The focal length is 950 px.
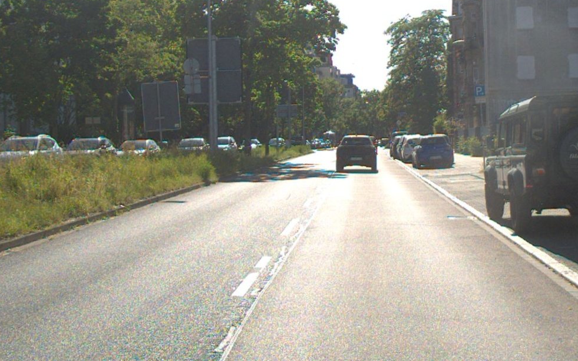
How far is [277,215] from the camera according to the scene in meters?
18.2

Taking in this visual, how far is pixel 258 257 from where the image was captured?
11.9 metres

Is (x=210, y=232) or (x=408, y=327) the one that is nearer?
(x=408, y=327)

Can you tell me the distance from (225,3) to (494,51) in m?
31.4

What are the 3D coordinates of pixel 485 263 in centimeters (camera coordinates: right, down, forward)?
(234, 95, 1125)

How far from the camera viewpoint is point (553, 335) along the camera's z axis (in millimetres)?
7213

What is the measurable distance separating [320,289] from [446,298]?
4.34ft

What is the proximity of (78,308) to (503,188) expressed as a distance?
9.57 meters

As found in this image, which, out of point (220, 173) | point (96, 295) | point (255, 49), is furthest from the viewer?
point (255, 49)

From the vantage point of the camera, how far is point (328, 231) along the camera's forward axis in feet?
50.4

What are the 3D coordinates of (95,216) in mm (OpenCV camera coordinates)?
(-3429, 602, 17471)

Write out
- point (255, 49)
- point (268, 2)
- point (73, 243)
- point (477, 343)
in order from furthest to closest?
1. point (255, 49)
2. point (268, 2)
3. point (73, 243)
4. point (477, 343)

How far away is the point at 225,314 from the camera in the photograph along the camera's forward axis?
8.21 m

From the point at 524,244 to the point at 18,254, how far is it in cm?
682

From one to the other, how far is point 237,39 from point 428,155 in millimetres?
12969

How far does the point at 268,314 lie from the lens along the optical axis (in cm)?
834

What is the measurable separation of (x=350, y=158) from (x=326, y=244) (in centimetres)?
2692

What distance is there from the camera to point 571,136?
44.3 ft

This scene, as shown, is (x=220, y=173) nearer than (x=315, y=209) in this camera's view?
No

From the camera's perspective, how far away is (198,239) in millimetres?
14228

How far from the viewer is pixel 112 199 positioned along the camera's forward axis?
19.6 metres

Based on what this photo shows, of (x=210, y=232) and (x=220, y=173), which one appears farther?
(x=220, y=173)

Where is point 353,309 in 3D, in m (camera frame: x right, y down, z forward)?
(0.57, 1.08, 8.41)
